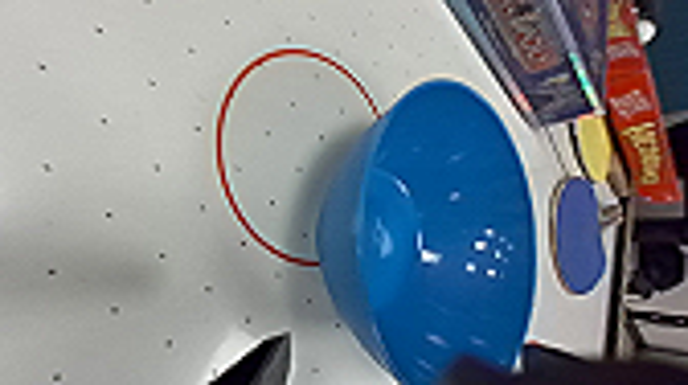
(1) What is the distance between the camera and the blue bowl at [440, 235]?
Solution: It's about 0.260 meters away.
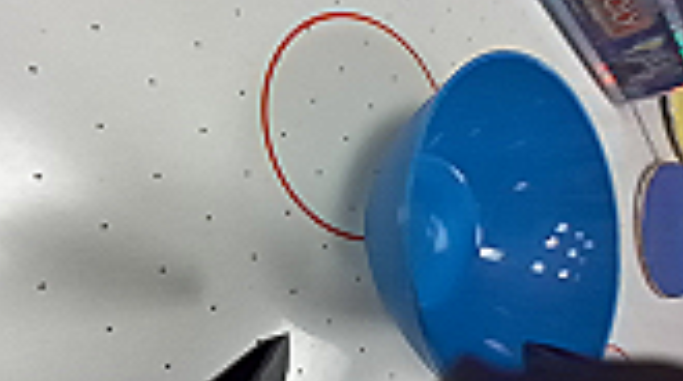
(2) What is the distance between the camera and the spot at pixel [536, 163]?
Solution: It's about 0.226 meters away.
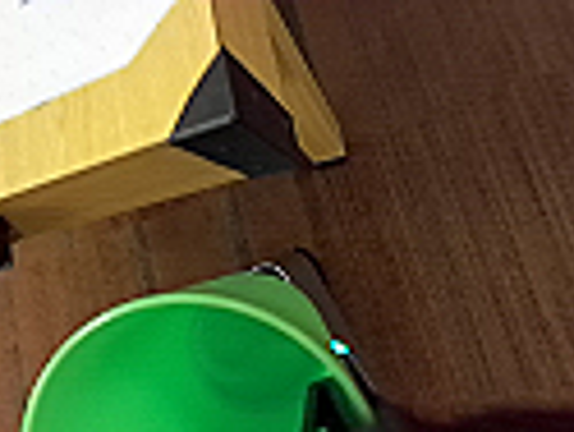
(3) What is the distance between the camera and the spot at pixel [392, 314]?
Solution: It's about 0.955 meters away.
